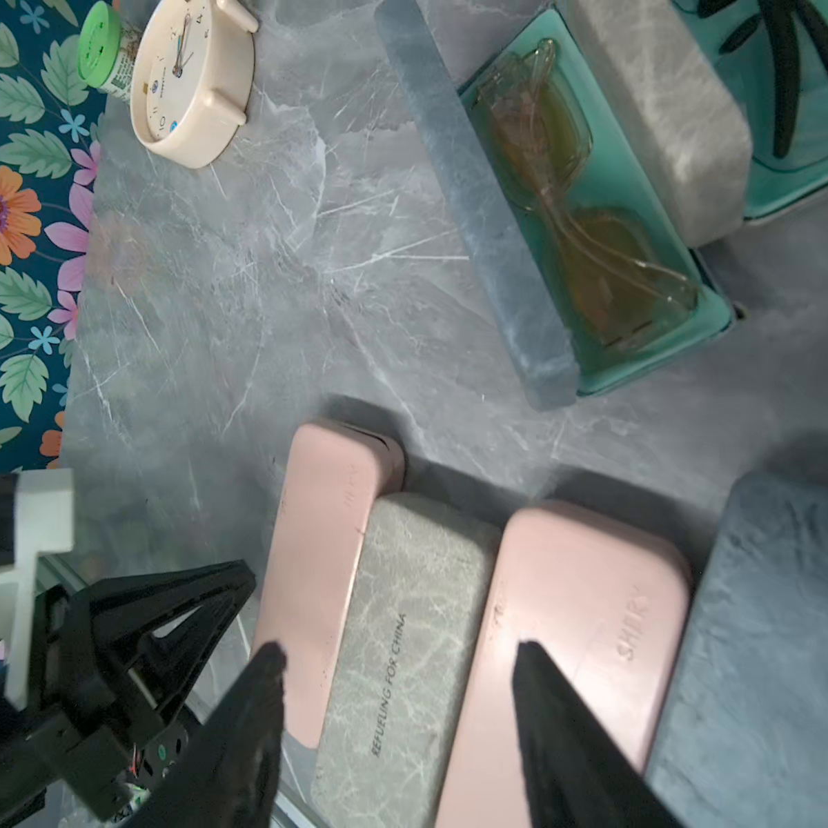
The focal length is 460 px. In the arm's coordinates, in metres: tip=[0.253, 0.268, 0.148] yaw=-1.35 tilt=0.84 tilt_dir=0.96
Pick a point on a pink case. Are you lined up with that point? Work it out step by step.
Pink case: at (344, 464)
Spot straight below the gripper: (548, 573)
Error right in the image ≈ -0.104 m
Error up in the image ≈ 0.039 m
Image right, in the arm's axes = (cos(yaw), sin(yaw)) = (cos(-1.35), sin(-1.35)) = (0.219, -0.976)
Image up, in the arm's axes = (-sin(yaw), cos(yaw)) = (0.976, 0.219)
Move = error right · image right + error up · image up = -0.104 · (0.219, -0.976) + 0.039 · (0.976, 0.219) = (0.015, 0.110) m
Goal = tip + move = (0.253, 0.268) + (0.015, 0.110) = (0.268, 0.378) m
Length of the move = √(0.015² + 0.110²) = 0.111 m
Lined up (within 0.02 m)? 0.111 ≥ 0.02, so no
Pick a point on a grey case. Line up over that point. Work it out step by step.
Grey case: at (427, 556)
Spot straight below the gripper: (548, 573)
Error right in the image ≈ -0.053 m
Error up in the image ≈ 0.001 m
Image right, in the arm's axes = (cos(yaw), sin(yaw)) = (cos(-1.35), sin(-1.35)) = (0.219, -0.976)
Image up, in the arm's axes = (-sin(yaw), cos(yaw)) = (0.976, 0.219)
Move = error right · image right + error up · image up = -0.053 · (0.219, -0.976) + 0.001 · (0.976, 0.219) = (-0.011, 0.052) m
Goal = tip + move = (0.253, 0.268) + (-0.011, 0.052) = (0.242, 0.320) m
Length of the move = √((-0.011)² + 0.052²) = 0.053 m
Lined up already (within 0.02 m)? 0.053 ≥ 0.02, so no
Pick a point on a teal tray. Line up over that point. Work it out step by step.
Teal tray: at (615, 185)
Spot straight below the gripper: (548, 573)
Error right in the image ≈ 0.027 m
Error up in the image ≈ 0.149 m
Image right, in the arm's axes = (cos(yaw), sin(yaw)) = (cos(-1.35), sin(-1.35)) = (0.219, -0.976)
Image up, in the arm's axes = (-sin(yaw), cos(yaw)) = (0.976, 0.219)
Move = error right · image right + error up · image up = 0.027 · (0.219, -0.976) + 0.149 · (0.976, 0.219) = (0.151, 0.006) m
Goal = tip + move = (0.253, 0.268) + (0.151, 0.006) = (0.404, 0.274) m
Length of the move = √(0.151² + 0.006²) = 0.151 m
Lined up already (within 0.02 m)? 0.151 ≥ 0.02, so no
